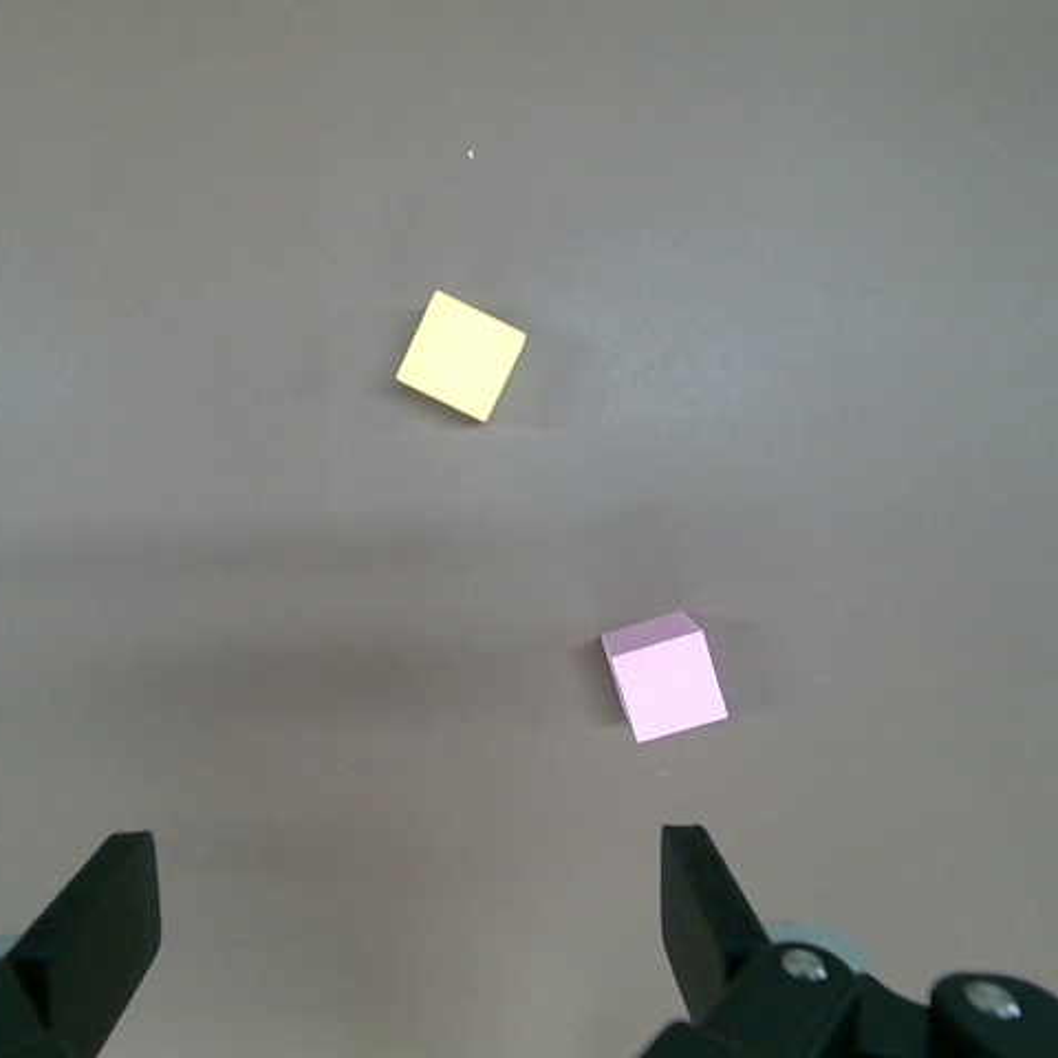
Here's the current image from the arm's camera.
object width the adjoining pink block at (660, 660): 2.4 in.
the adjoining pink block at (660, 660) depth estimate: 21.2 in.
